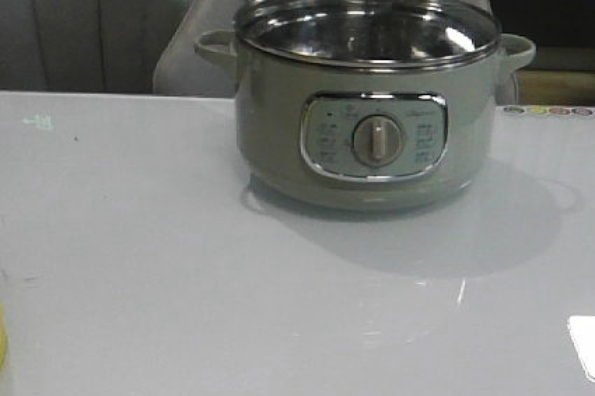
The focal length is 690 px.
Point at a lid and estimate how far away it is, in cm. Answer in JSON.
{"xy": [419, 28], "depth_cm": 59.1}
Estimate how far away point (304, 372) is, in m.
0.448
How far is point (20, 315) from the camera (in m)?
0.490
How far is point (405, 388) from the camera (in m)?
0.438
